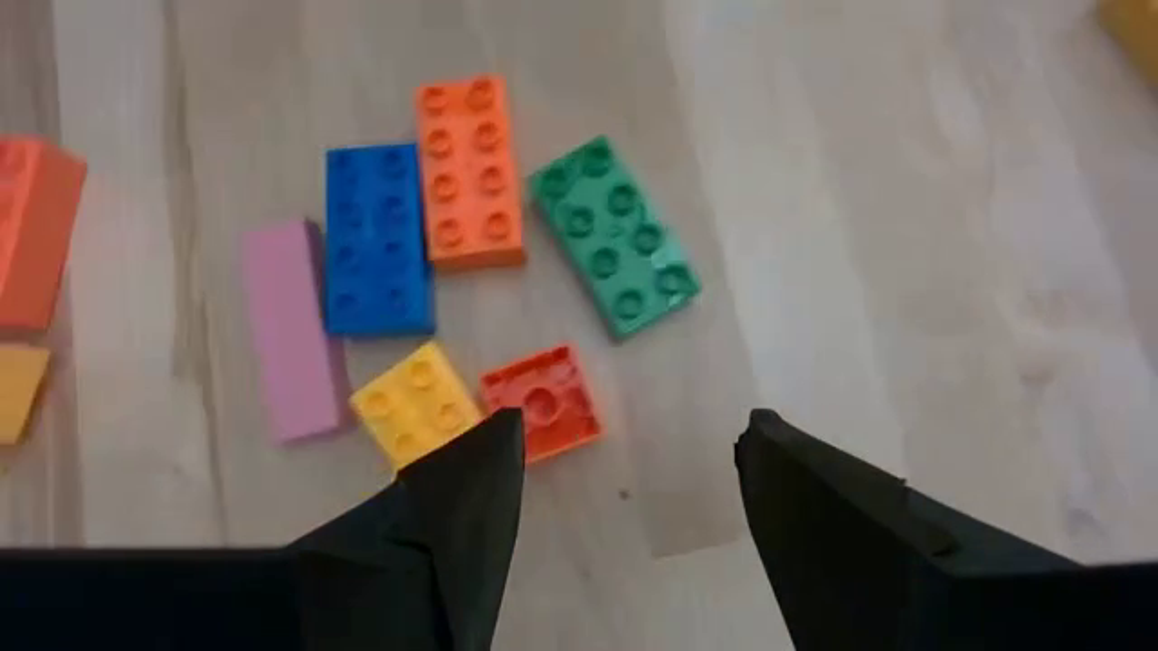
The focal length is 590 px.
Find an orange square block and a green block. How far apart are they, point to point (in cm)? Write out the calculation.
Orange square block: pixel (540, 386), depth ≈ 18.4 cm
Green block: pixel (625, 252), depth ≈ 19.4 cm
Gap in the image plane ≈ 5.1 cm
Depth gap = 19.4 - 18.4 = 1.0 cm
Straight-line distance = √(gap in the image plane² + depth gap²) = √(5.1² + 1.0²) = 5.2 cm
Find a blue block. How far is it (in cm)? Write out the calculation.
Location: (380, 283)
Edges: (375, 147), (381, 333)
Span in pixels = √((381 - 375)² + (333 - 147)²) = 186 px
Actual span ≈ 6.4 cm
Depth = focal length × actual span / span in pixels = 590 × 6.4 / 186 = 20.3 cm
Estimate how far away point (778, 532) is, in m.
0.09
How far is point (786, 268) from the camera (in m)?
0.21
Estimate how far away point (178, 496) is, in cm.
20.0
